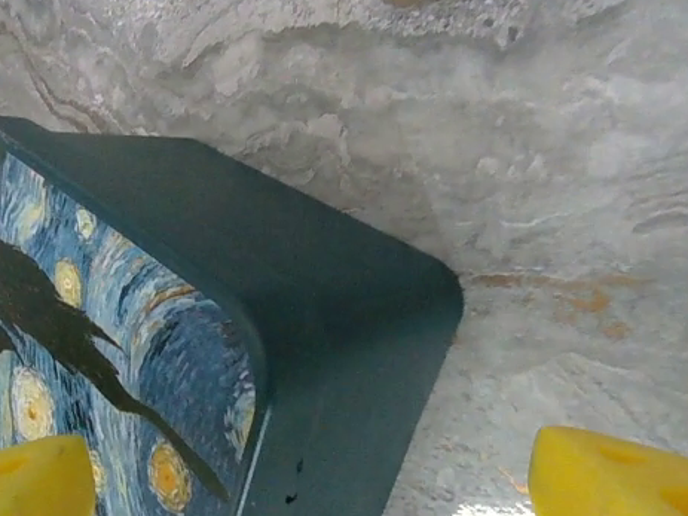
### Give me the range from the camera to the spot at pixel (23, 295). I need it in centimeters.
Estimated at 13.5 centimeters.

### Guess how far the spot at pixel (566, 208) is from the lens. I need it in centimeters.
It's 13.2 centimeters away.

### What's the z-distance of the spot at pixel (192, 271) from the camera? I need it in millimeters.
99 millimeters or so.

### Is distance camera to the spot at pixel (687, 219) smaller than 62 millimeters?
No.

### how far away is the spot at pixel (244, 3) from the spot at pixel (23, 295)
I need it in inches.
It's about 4.4 inches.

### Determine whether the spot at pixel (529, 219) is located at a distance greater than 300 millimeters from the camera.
No.

